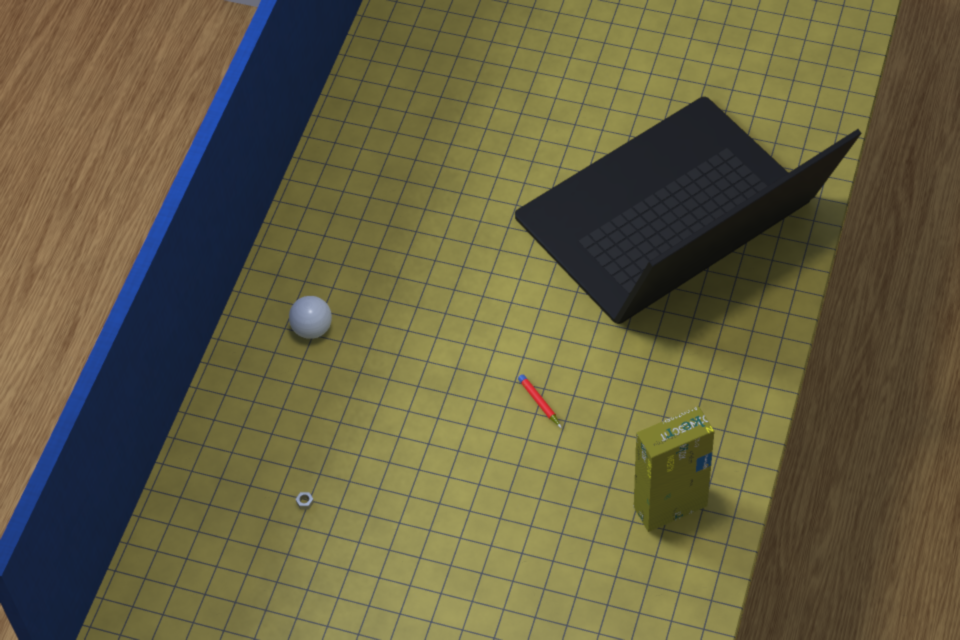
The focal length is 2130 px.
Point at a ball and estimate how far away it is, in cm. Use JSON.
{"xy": [310, 317], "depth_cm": 280.1}
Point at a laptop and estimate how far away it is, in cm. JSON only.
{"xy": [668, 206], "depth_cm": 292.9}
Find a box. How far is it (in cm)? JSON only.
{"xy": [673, 468], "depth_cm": 255.4}
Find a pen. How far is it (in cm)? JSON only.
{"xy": [538, 399], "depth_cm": 276.3}
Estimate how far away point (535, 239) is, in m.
2.917
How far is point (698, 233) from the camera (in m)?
2.655
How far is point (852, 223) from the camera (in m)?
3.839
